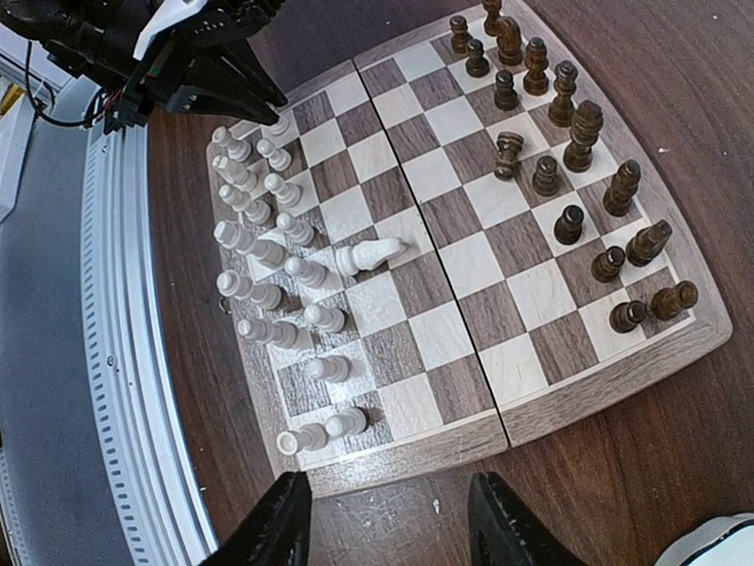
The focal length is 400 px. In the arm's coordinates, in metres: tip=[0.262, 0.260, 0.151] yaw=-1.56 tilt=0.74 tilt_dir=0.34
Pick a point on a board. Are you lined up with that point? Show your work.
Board: pixel (483, 347)
Where the gripper would land if lowered straight down: (451, 439)
Offset right in the image ≈ 0.020 m
Offset up in the image ≈ 0.048 m
Image right, in the arm's axes = (cos(yaw), sin(yaw)) = (cos(-1.56), sin(-1.56)) = (0.011, -1.000)
Image up, in the arm's axes = (-sin(yaw), cos(yaw)) = (1.000, 0.011)
Move = offset right · image right + offset up · image up = 0.020 · (0.011, -1.000) + 0.048 · (1.000, 0.011) = (0.048, -0.019) m
Goal = tip + move = (0.262, 0.260) + (0.048, -0.019) = (0.310, 0.241) m
Length of the move = √(0.048² + (-0.019)²) = 0.052 m
Lined up (within 0.02 m)? 0.052 ≥ 0.02, so no
